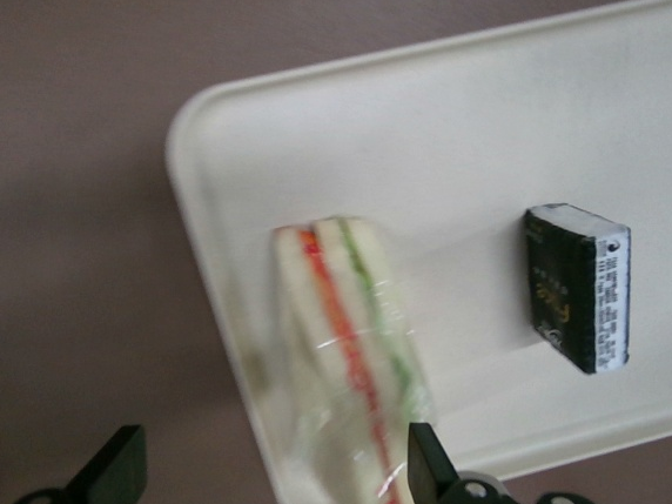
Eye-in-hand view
Is the point at (153, 24) less than 45 cm out from the lens? Reply YES or NO.

YES

distance from camera to the sandwich near (344, 354)?

Its depth is about 19.3 cm.

Depth estimate for the point at (405, 400), please.

Roughly 19.3 cm.

the depth at the point at (478, 219)?

Approximately 24.5 cm.

In this picture, how far from the camera is the point at (261, 388)?

It's 26.2 cm away.

Judging from the image, how far is the point at (261, 388) from the sandwich near (344, 354)?

Around 9.0 cm.

Please tell me the depth of the point at (636, 159) as seen from the camera.

The point at (636, 159) sits about 24.4 cm away.

